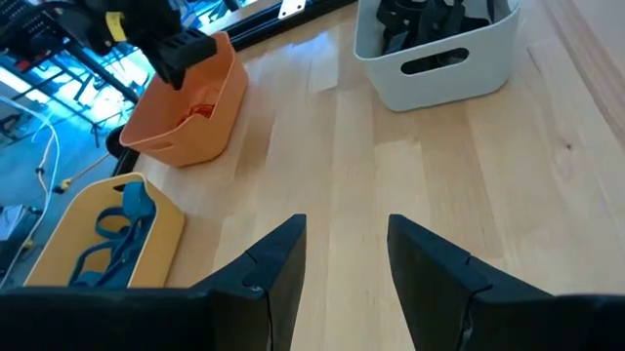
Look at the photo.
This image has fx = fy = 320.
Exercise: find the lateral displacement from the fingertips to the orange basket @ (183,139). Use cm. Left: 18.2 cm
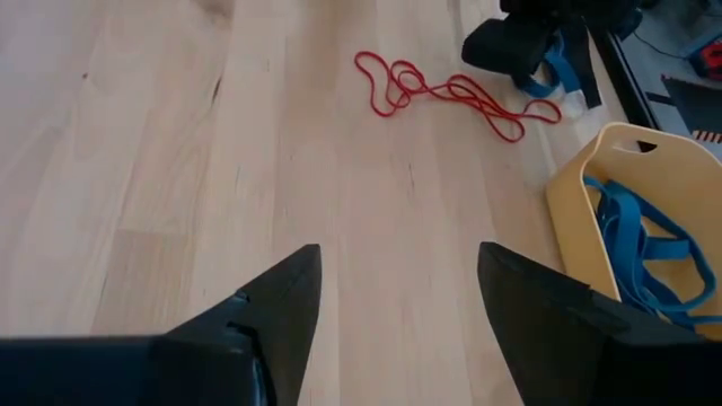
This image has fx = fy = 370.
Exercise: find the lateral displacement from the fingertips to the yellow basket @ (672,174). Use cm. Right: 28.6 cm
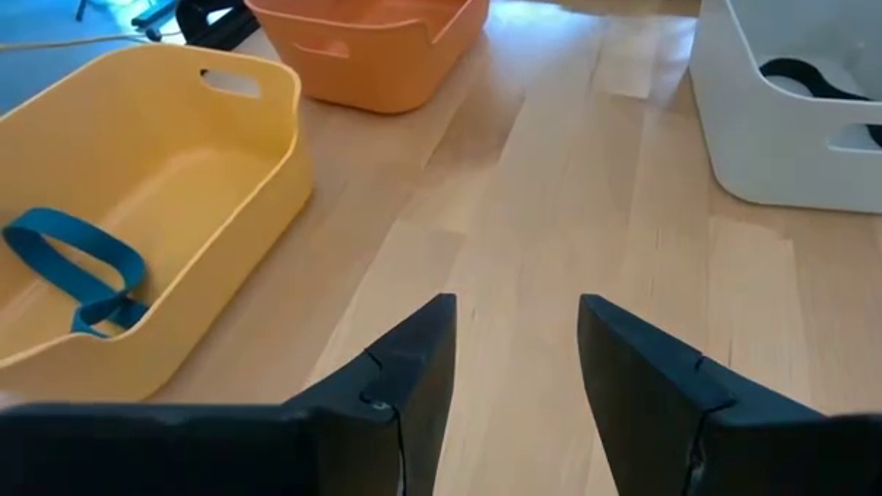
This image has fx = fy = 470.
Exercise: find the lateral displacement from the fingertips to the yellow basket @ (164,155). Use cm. Left: 22.8 cm
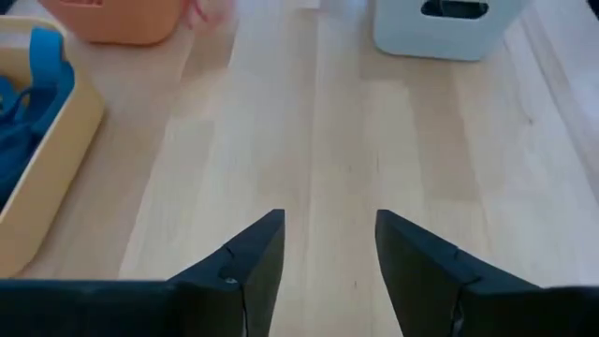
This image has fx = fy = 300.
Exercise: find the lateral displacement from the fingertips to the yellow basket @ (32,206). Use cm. Left: 20.3 cm
